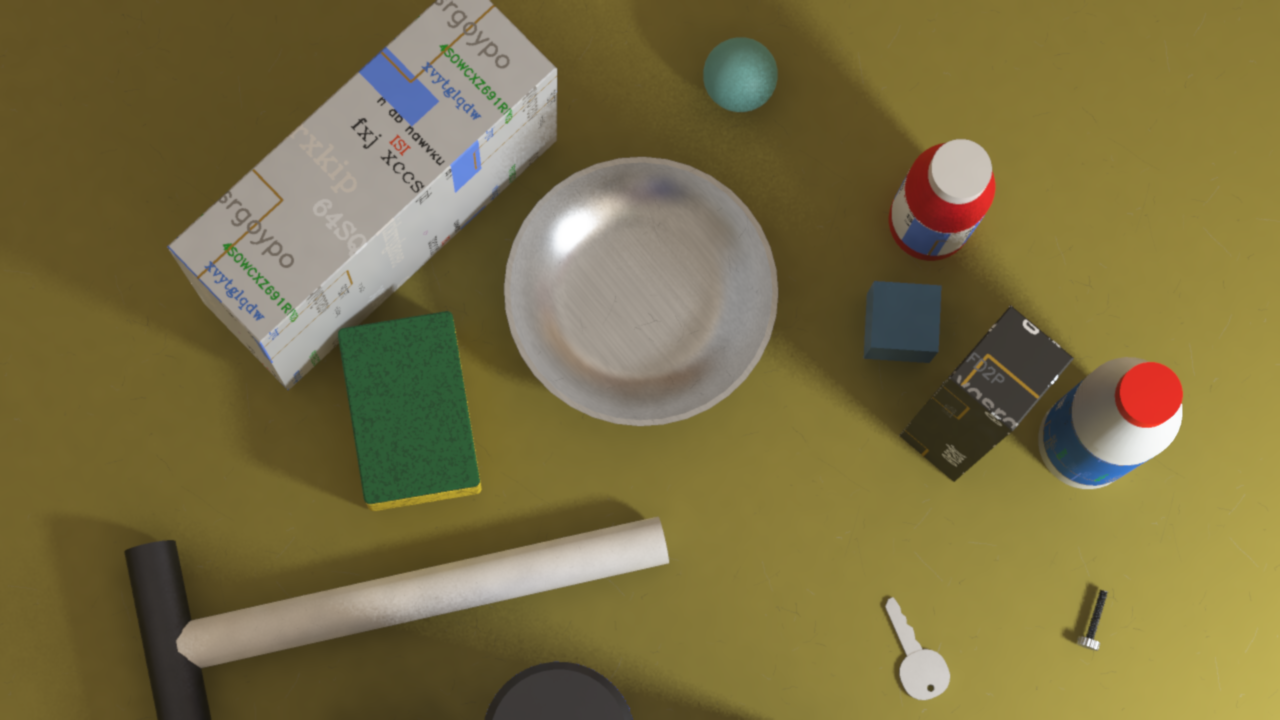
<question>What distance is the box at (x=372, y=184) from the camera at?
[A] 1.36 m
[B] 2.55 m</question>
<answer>[A]</answer>
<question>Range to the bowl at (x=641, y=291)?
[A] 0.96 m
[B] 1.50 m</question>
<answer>[B]</answer>
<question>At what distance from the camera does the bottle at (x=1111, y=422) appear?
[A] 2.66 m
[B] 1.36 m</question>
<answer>[B]</answer>
